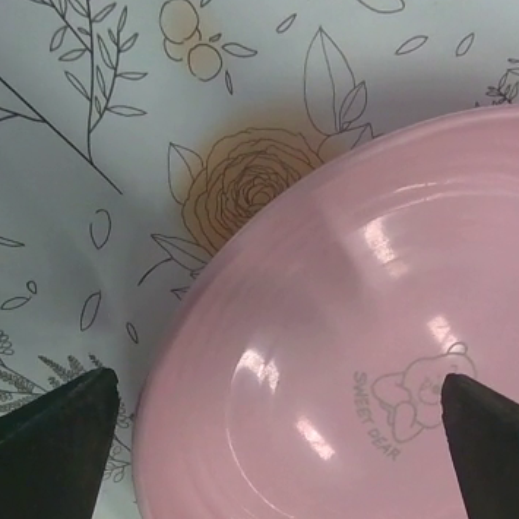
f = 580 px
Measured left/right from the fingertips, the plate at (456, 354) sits 60 mm right.
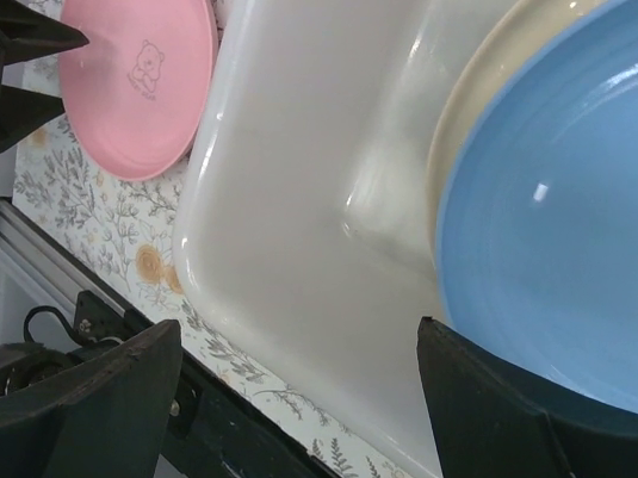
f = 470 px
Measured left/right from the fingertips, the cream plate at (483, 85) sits 77 mm right.
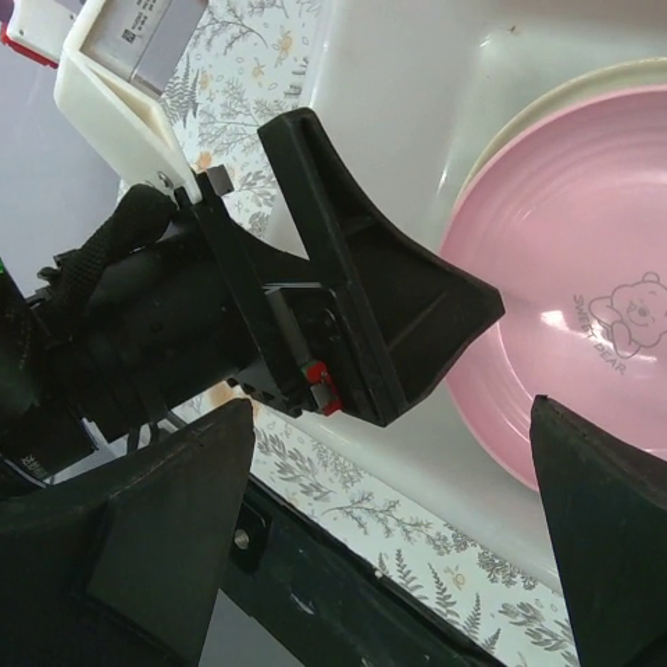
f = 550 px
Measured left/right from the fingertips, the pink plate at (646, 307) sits 120 mm right.
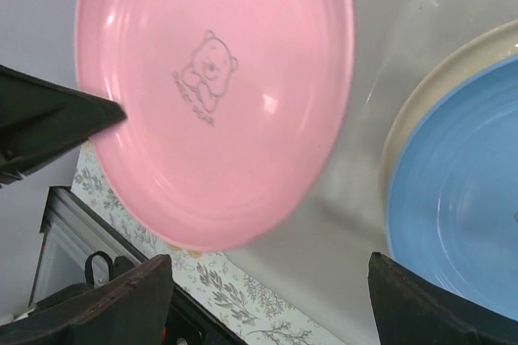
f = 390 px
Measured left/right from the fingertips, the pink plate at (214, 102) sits 32 mm left.
